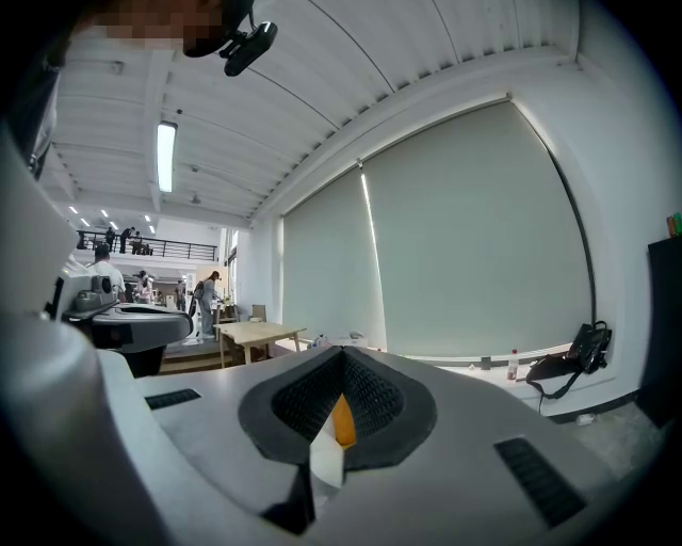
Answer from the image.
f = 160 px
### Estimate depth: the surface at (270,245). Give it in metres.
2.63 m.

### The surface at (229,322) to the surface at (483,269), how far in metres?
4.42 m.

### Depth check: is the surface at (199,335) in front of the surface at (480,291) from the camera's point of view? Reply YES or NO.
NO.

### For this photo, is the surface at (229,322) or the surface at (257,174) closer to the camera?
The surface at (257,174).

